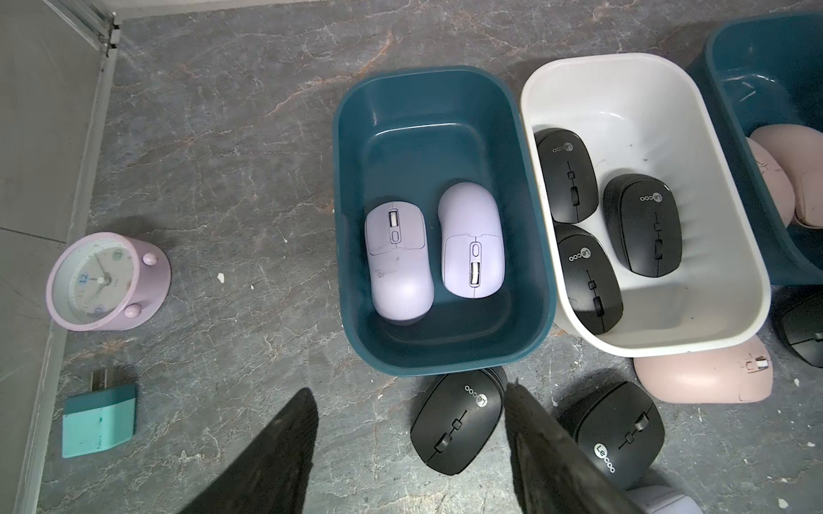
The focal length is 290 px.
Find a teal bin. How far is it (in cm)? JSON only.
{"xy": [427, 129], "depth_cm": 31.9}
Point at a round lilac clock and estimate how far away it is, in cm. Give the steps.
Location: (109, 279)
Edge pixels: (108, 232), (108, 330)
Size in pixels = 330 - 232 = 98 px
Physical size: about 8.4 cm
Depth = focal length * physical size / size in pixels = 290 * 8.4 / 98 = 24.9 cm
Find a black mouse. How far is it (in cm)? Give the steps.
Location: (461, 411)
Edge pixels: (428, 396), (492, 432)
Size in pixels = sqrt((492 - 428)^2 + (432 - 396)^2) = 73 px
Physical size: about 5.7 cm
Depth = focal length * physical size / size in pixels = 290 * 5.7 / 73 = 22.6 cm
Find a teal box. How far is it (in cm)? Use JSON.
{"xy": [98, 414], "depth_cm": 24.0}
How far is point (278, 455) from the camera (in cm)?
6.9
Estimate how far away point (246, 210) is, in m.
0.308
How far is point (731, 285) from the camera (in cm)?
23.8
